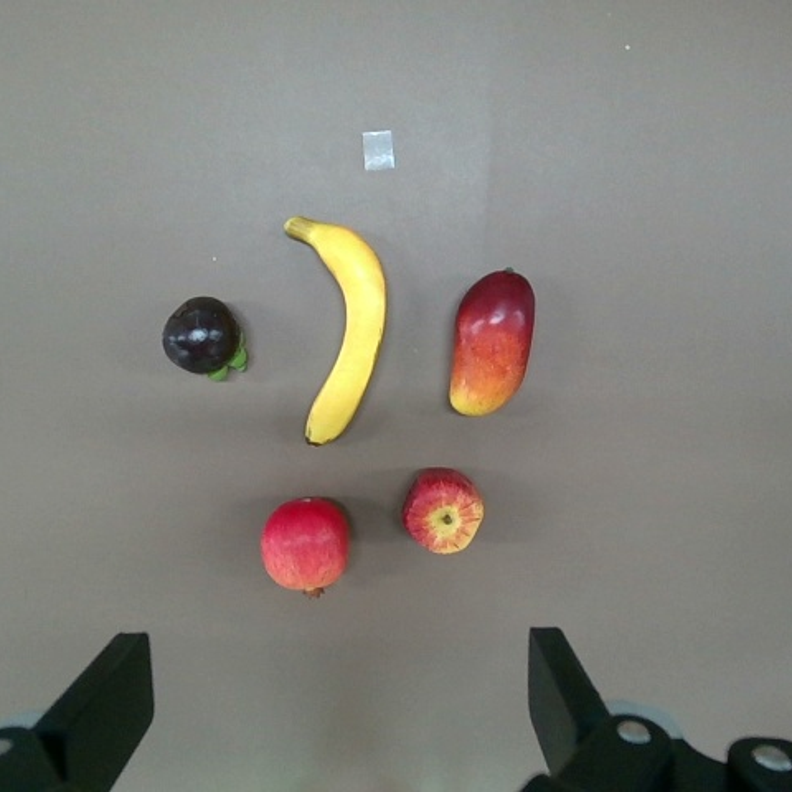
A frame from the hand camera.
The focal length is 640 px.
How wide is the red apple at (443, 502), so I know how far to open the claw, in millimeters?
About 63 millimeters across.
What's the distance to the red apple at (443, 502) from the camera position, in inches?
Approximately 20.3 inches.
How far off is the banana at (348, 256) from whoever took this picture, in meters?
The banana at (348, 256) sits about 0.506 meters away.
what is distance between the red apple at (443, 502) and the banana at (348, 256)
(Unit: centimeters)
It comes to 21.0 centimeters.
